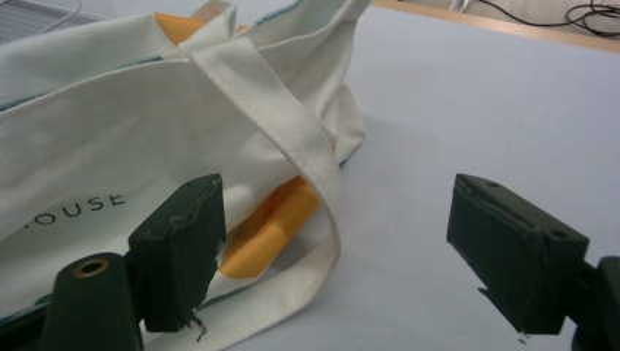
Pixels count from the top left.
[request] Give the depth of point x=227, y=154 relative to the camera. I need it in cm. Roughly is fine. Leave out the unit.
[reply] 18
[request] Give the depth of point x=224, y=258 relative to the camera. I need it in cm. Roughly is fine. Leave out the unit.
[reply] 16
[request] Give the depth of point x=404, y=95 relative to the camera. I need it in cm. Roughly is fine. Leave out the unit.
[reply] 26
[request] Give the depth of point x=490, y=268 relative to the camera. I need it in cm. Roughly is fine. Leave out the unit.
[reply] 8
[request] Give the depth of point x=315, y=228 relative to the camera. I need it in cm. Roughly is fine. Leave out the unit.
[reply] 19
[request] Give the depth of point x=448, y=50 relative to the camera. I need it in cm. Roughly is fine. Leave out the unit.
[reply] 29
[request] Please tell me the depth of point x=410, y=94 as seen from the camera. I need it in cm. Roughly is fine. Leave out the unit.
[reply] 26
